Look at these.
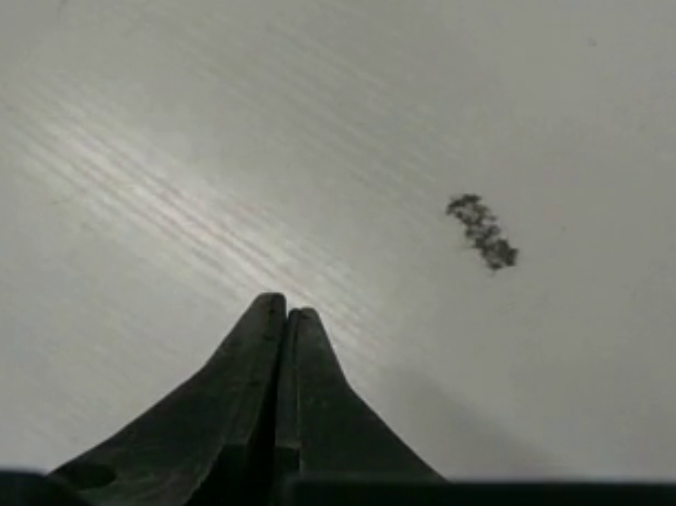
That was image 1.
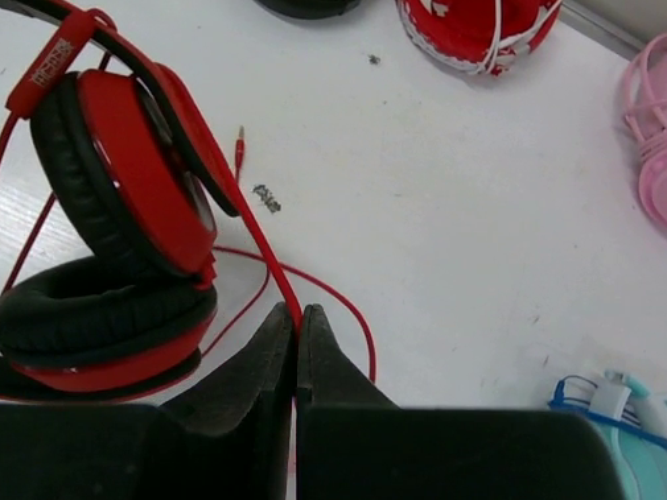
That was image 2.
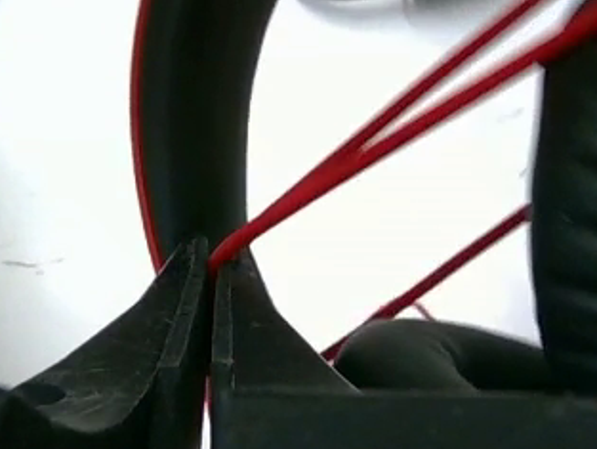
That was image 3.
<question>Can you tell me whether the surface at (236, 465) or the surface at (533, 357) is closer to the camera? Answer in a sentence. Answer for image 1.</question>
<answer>When the surface at (236, 465) and the surface at (533, 357) are compared by distance to the camera, the closer is the surface at (236, 465).</answer>
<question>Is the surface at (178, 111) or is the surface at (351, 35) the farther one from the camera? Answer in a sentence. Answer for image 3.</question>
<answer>Depth comparison of the surface at (178, 111) and the surface at (351, 35): the farther is the surface at (351, 35).</answer>
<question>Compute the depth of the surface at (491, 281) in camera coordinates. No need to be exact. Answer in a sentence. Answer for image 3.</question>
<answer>The surface at (491, 281) lies at roughly 408 millimetres from the camera.</answer>
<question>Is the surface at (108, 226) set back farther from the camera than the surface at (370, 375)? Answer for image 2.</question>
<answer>No</answer>
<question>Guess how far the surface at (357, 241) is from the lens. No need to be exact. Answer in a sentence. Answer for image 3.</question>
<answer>The distance between the camera and the surface at (357, 241) comes out to 430 millimetres.</answer>
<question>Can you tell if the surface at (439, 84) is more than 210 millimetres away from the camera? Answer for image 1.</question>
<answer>Yes</answer>
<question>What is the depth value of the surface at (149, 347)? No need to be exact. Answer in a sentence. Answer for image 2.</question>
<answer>The camera is separated from the surface at (149, 347) by 203 millimetres.</answer>
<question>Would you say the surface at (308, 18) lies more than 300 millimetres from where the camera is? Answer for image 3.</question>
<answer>Yes</answer>
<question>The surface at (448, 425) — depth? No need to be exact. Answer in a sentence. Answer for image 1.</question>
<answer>The picture puts the surface at (448, 425) at a depth of 277 millimetres.</answer>
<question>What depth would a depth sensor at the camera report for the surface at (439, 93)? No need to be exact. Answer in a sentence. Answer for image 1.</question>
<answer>The picture puts the surface at (439, 93) at a depth of 292 millimetres.</answer>
